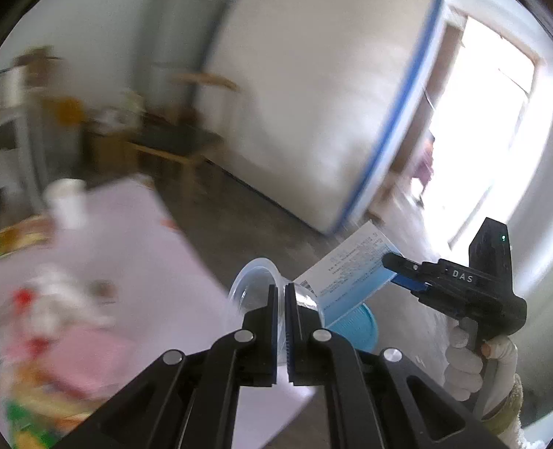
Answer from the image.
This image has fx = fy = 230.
Q: Camera distance of the spot at <240, 201>? (in mm)
A: 1327
Q: Depth of the spot at <136, 124> from the viewer? (in mm)
A: 1285
Q: Compute the depth difference, the spot at <224, 167> minus the spot at <415, 317>. (in mm)
A: 547
Q: Which is more close to camera, the spot at <331, 79> or the spot at <166, 287>?
A: spot at <166, 287>
